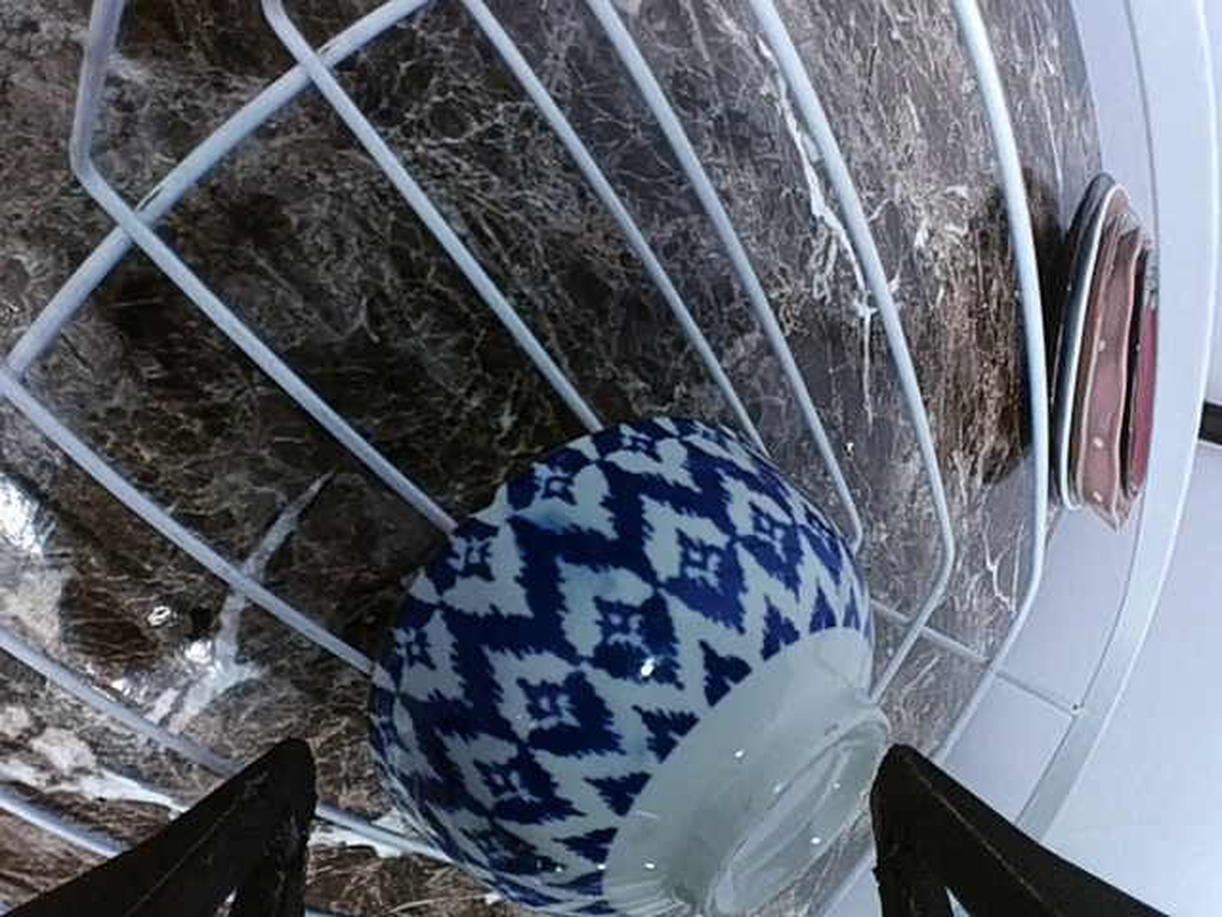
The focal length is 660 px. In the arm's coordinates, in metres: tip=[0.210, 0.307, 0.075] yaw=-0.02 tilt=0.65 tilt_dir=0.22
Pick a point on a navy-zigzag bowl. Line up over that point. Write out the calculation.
Navy-zigzag bowl: pixel (631, 631)
Going straight down, the gripper lands at: (595, 792)
Offset right in the image: about 0.006 m
Offset up in the image: about 0.028 m
Image right, in the arm's axes = (cos(yaw), sin(yaw)) = (cos(-0.02), sin(-0.02)) = (1.000, -0.020)
Image up, in the arm's axes = (-sin(yaw), cos(yaw)) = (0.020, 1.000)
Move = offset right * image right + offset up * image up = 0.006 * (1.000, -0.020) + 0.028 * (0.020, 1.000) = (0.007, 0.028) m
Goal = tip + move = (0.210, 0.307) + (0.007, 0.028) = (0.217, 0.335) m
Length of the move = sqrt(0.007^2 + 0.028^2) = 0.029 m
Lined up already (within 0.02 m)? 0.029 >= 0.02, so no
